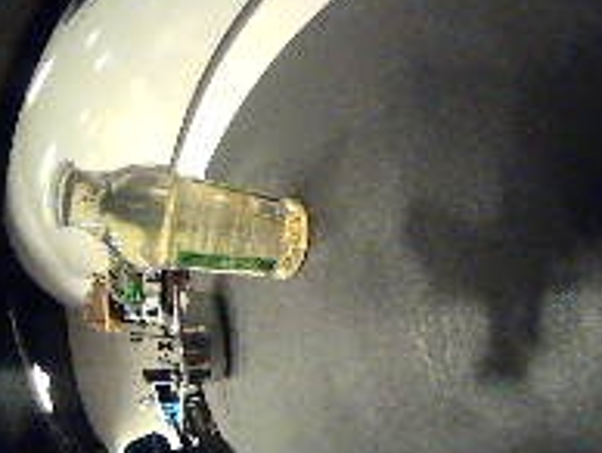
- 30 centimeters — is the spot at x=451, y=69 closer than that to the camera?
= Yep.
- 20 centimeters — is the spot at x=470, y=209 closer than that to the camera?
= Yep.
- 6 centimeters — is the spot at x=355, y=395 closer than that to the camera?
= Nope.
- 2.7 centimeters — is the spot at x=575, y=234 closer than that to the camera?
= Nope.
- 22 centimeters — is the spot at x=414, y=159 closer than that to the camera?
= Yep.
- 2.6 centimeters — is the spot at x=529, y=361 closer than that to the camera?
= Nope.
